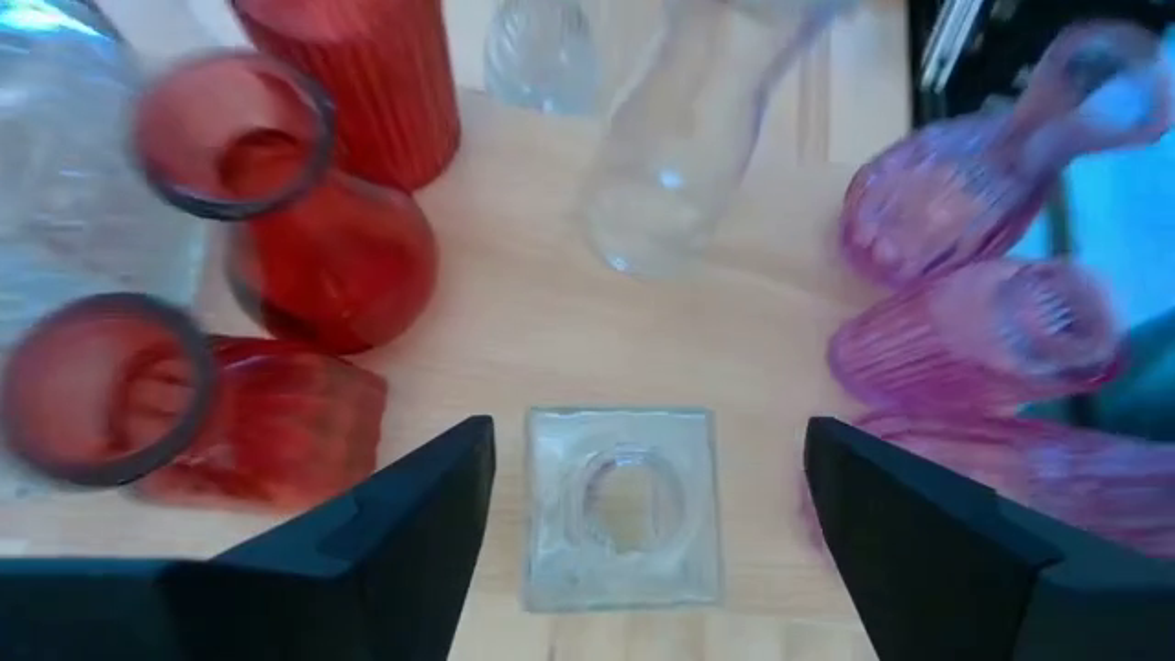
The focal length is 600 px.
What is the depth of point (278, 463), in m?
0.151
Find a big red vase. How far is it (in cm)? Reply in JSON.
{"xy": [333, 245], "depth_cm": 16.8}
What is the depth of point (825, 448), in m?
0.098
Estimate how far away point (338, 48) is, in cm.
16.6
